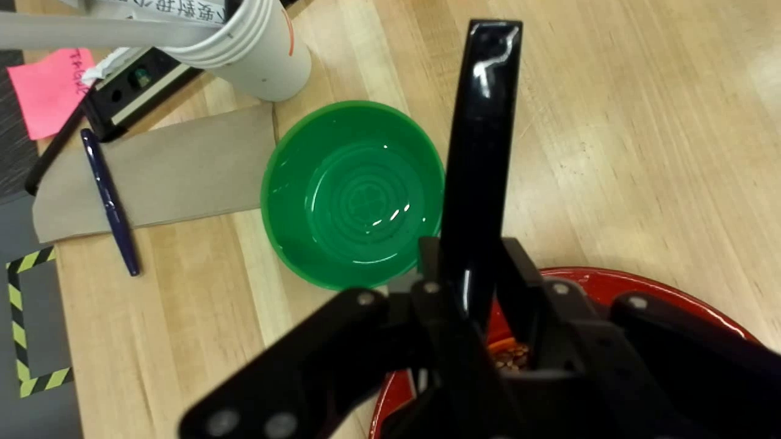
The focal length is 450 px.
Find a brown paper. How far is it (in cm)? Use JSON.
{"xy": [189, 164], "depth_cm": 36.6}
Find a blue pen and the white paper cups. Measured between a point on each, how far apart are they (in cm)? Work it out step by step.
Blue pen: pixel (111, 200), depth ~ 37.0 cm
White paper cups: pixel (274, 66), depth ~ 30.3 cm
Difference in the image plane ~ 17.6 cm
Depth difference = 37.0 - 30.3 = 6.7 cm
Total distance = sqrt(difference in the image plane**2 + depth difference**2) = sqrt(17.6**2 + 6.7**2) = 18.8 cm
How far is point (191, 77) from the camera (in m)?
0.374
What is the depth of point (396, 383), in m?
0.298
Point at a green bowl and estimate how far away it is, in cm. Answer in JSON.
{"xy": [366, 195], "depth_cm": 31.9}
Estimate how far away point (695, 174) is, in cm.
28.5
